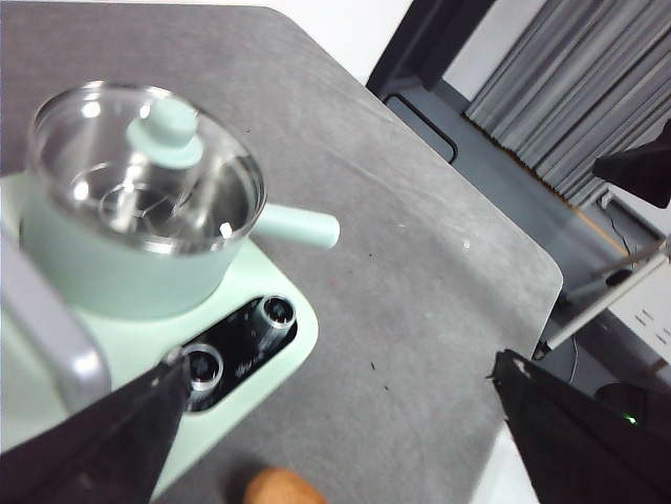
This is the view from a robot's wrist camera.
If the gripper moves 12 cm in the direction it points, is it still short of the lid at (171, 151), or not?
(A) Yes
(B) No
A
How far must I translate sideways so my jaws align with the lid at (171, 151)?
(A) 11.6 cm to the right
(B) 11.6 cm to the left
B
